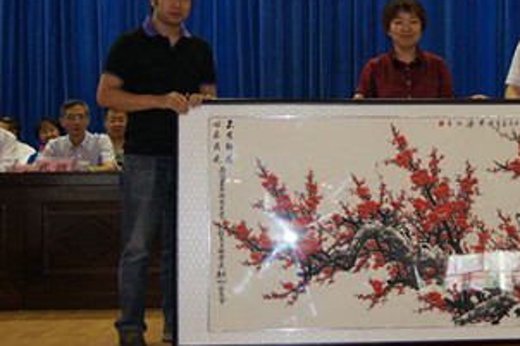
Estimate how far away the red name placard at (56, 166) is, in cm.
608.0
